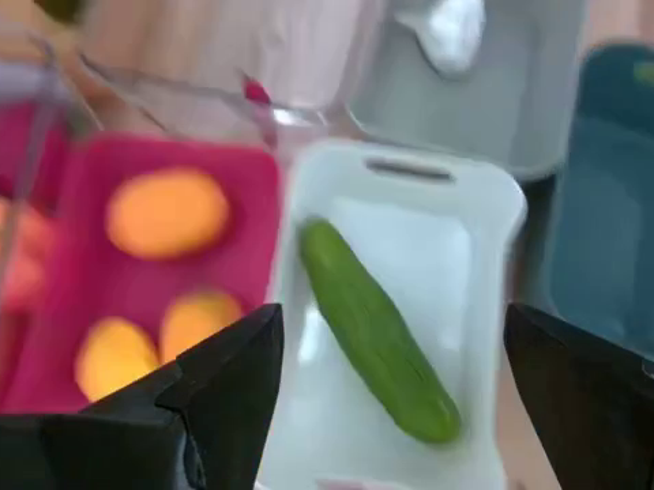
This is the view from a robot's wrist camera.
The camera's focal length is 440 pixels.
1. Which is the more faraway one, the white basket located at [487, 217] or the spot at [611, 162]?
The spot at [611, 162].
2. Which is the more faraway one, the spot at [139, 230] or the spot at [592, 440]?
The spot at [139, 230].
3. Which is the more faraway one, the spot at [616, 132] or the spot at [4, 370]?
The spot at [616, 132].
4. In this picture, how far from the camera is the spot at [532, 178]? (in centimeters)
~25.9 cm.
